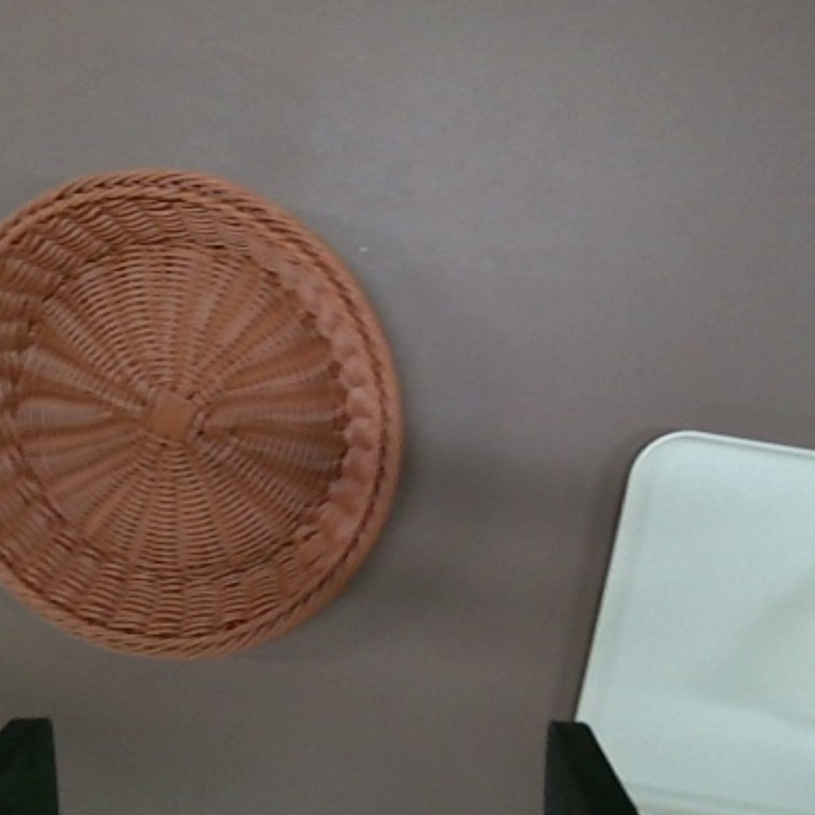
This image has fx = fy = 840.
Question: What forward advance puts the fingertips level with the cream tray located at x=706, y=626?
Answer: Looking down the gripper's axis, the fingertips are behind the cream tray by 36 centimeters.

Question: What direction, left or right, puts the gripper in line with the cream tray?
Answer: To grasp the cream tray, the jaws have to slide right.

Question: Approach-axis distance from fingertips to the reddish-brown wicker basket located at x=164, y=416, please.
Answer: Along the gripper's pointing direction, the reddish-brown wicker basket lies ahead of the fingertips by 38 centimeters.

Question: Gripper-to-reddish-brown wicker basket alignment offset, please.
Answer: Lining the jaws up with the reddish-brown wicker basket requires a translation of 12 centimeters left and 2 centimeters up.

